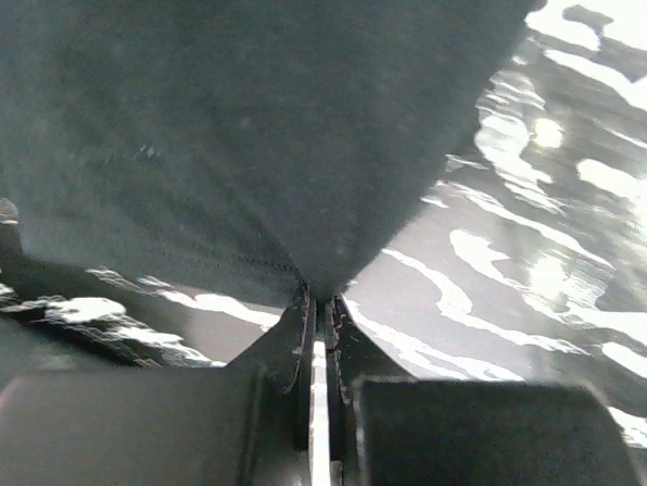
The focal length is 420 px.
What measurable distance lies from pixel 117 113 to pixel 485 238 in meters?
0.115

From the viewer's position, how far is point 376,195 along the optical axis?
0.124 metres

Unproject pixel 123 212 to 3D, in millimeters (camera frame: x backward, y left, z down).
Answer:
(-148, 70, -11)

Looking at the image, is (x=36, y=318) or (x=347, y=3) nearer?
(x=347, y=3)

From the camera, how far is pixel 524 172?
0.106m

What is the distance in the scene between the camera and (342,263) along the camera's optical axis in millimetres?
143

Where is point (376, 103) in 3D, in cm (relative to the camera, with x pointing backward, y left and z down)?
(-10.8, -1.4, -3.6)

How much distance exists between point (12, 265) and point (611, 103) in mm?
217

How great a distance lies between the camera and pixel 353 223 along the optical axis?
13.2 cm

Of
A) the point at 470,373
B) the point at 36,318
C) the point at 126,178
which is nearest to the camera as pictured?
the point at 126,178

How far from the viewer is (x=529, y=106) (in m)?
0.095

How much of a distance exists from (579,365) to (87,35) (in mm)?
194

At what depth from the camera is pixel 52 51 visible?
0.385 feet

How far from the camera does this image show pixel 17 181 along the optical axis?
0.148 metres

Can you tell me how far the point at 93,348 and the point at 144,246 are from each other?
88 mm

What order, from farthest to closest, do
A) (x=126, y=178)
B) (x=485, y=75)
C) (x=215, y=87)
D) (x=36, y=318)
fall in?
(x=36, y=318), (x=126, y=178), (x=215, y=87), (x=485, y=75)

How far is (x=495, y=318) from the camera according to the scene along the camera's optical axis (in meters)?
0.145

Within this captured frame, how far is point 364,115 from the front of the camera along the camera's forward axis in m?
0.111

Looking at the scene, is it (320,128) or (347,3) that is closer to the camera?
(347,3)

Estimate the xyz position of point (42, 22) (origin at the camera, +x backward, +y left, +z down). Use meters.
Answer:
(-0.112, 0.074, -0.058)

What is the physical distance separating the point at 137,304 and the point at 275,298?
63 millimetres

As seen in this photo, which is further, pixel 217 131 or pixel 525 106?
pixel 217 131

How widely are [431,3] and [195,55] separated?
6.0 centimetres
